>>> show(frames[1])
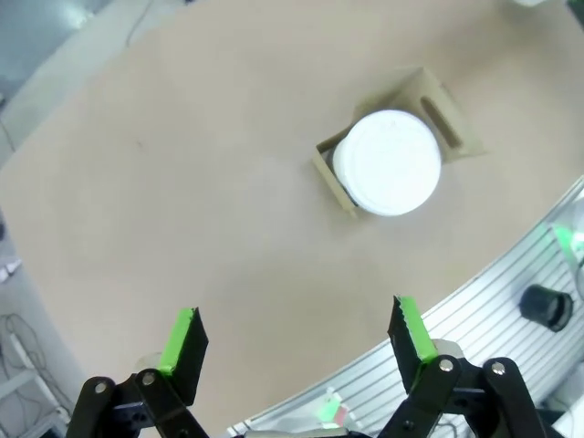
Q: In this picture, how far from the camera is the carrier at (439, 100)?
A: about 9.0 in
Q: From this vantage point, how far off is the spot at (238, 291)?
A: about 17.6 in
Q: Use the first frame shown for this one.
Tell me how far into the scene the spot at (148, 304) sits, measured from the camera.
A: about 17.7 in
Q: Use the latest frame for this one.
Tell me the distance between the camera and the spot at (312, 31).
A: about 17.2 in
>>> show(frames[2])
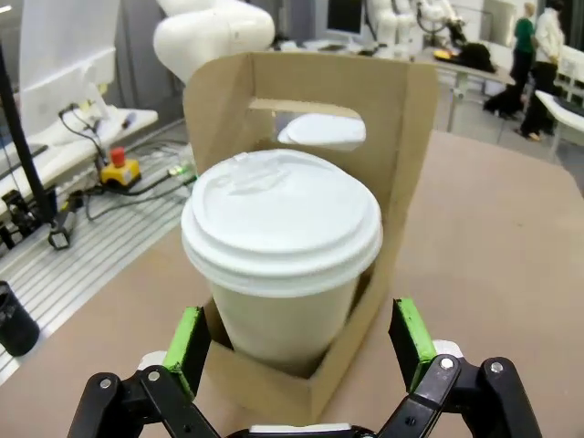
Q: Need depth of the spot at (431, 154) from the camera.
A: about 22.9 in
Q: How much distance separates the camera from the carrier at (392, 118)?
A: about 6.1 in
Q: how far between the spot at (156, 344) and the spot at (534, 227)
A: about 20.1 in
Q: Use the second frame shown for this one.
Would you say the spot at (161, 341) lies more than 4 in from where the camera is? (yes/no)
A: yes
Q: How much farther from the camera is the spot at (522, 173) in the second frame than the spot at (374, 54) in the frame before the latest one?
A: 3.9 in
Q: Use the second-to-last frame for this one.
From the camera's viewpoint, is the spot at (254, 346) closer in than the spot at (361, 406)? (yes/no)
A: yes
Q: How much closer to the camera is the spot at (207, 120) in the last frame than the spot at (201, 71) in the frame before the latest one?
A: 11.2 in
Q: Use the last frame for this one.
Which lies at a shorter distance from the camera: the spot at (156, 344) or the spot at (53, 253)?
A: the spot at (156, 344)
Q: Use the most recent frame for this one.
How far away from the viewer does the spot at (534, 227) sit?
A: about 15.7 in
